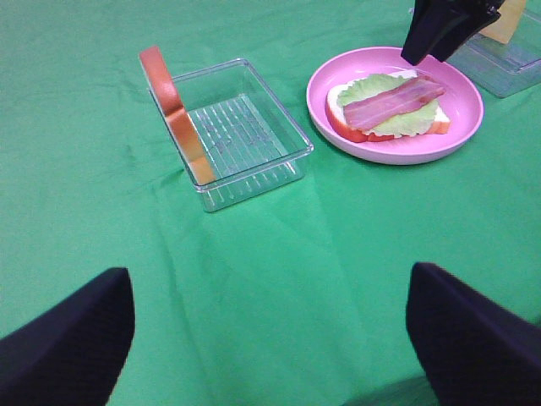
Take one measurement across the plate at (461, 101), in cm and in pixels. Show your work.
True span: about 20.6 cm
Edges: (309, 84), (477, 128)
Apparent span = sqrt((477 - 309)^2 + (128 - 84)^2) = 174 px
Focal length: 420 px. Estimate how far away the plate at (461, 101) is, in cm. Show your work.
Distance from the camera = focal length * true span / apparent span = 420 * 20.6 / 174 = 49.7 cm
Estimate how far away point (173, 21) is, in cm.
71.1
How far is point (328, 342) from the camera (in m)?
0.354
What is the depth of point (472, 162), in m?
0.482
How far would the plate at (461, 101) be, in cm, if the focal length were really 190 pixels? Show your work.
Distance from the camera = focal length * true span / apparent span = 190 * 20.6 / 174 = 22.5 cm
